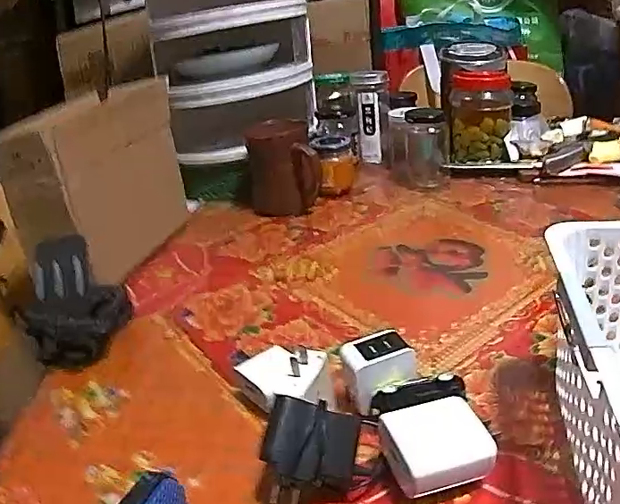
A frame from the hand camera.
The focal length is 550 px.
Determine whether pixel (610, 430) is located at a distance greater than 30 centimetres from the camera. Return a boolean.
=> False
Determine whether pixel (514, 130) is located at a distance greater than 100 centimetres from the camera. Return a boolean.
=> False
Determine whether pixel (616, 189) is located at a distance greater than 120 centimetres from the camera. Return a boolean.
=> False
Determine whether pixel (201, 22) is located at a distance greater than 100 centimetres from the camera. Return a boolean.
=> False
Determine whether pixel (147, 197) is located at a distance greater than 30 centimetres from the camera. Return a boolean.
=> True
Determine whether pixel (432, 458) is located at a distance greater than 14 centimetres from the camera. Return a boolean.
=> True
